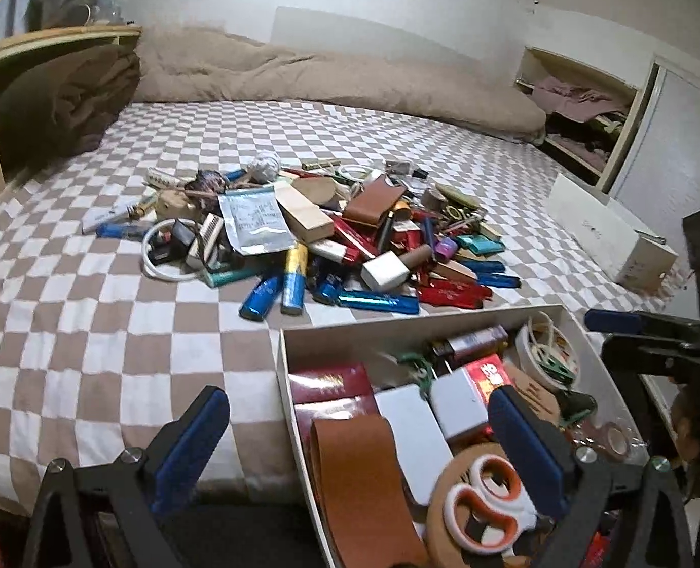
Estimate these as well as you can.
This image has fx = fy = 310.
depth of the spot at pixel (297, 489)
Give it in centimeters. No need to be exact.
Roughly 17 centimeters.
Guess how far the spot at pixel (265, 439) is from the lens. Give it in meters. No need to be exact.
Roughly 0.18 meters.
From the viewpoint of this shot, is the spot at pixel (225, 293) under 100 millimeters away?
No.
